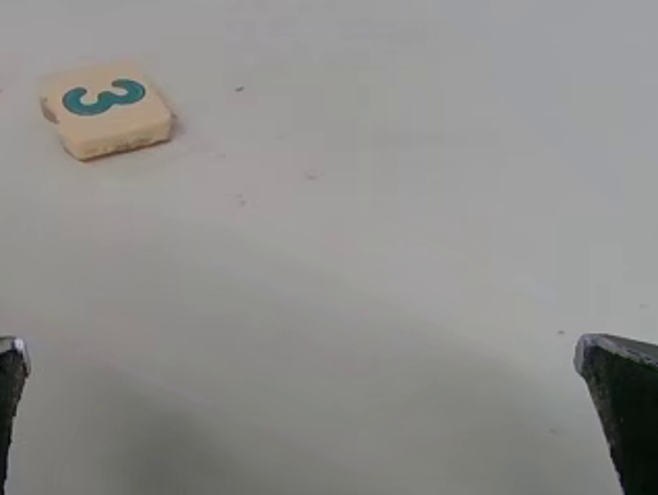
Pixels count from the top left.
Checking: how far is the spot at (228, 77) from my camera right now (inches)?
9.3
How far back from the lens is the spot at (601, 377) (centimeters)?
10.3
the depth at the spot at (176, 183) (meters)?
0.195
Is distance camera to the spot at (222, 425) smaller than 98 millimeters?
no
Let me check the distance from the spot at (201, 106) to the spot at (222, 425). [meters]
0.109
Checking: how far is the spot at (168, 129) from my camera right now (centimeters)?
20.7
